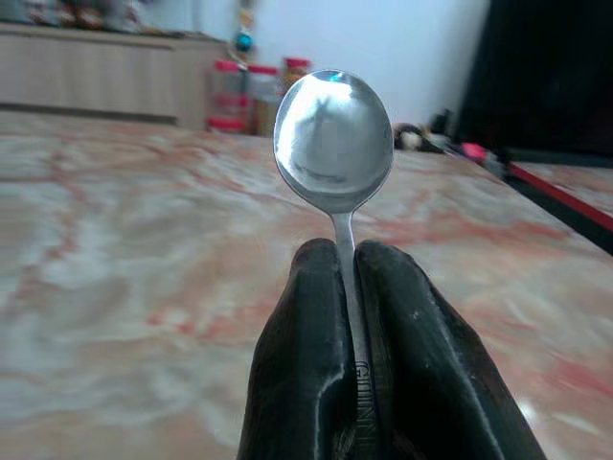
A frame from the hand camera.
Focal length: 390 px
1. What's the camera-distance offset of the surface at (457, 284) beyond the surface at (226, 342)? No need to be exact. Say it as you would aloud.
four inches
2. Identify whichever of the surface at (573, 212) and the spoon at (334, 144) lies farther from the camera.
the surface at (573, 212)
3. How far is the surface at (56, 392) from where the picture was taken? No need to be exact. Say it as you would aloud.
eight inches
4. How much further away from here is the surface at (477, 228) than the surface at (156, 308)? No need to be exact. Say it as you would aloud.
seven inches
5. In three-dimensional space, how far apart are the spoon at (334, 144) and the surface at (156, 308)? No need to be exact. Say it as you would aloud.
eight inches
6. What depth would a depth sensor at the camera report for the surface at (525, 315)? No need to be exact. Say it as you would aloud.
twelve inches
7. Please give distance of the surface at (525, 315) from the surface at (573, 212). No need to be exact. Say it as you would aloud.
sixteen inches
